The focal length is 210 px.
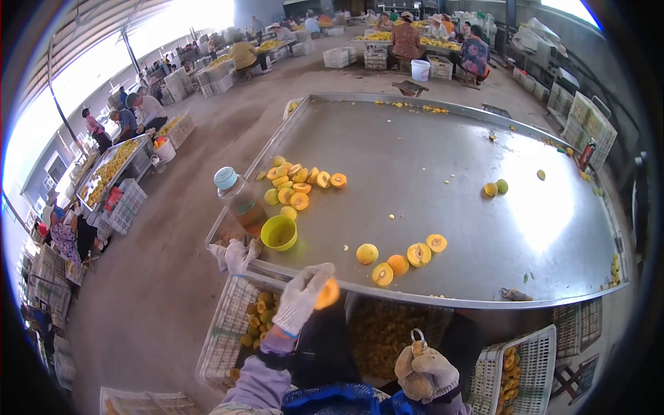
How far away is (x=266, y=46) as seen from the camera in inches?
129.48

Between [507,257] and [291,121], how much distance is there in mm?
1154

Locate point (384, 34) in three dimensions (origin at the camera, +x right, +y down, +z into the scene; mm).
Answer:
(1032, -3004, 2707)

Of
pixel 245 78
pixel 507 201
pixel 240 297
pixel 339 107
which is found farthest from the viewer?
pixel 245 78

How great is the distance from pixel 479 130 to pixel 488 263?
0.792 meters

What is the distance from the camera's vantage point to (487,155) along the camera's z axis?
2.579ft

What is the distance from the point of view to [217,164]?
175.7cm

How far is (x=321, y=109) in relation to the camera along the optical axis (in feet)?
3.831

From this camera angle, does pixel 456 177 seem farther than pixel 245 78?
No

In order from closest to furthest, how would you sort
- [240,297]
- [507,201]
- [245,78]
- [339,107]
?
[507,201] < [240,297] < [339,107] < [245,78]

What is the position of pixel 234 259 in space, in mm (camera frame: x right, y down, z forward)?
(-263, 157, 564)

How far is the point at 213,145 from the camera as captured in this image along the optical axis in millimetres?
1987

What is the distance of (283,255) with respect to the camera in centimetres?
66.5

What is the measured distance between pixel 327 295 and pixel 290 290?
0.246 ft

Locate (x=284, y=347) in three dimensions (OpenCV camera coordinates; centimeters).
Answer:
(-7.3, 25.2, 31.2)

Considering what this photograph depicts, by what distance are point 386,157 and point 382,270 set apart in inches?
19.41

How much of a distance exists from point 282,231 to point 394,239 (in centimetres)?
35.2

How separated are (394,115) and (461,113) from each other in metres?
0.474

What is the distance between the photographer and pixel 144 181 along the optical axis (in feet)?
6.404

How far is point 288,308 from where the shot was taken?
0.330 meters

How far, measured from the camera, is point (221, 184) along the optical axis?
1.744 ft

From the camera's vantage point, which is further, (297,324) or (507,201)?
(507,201)
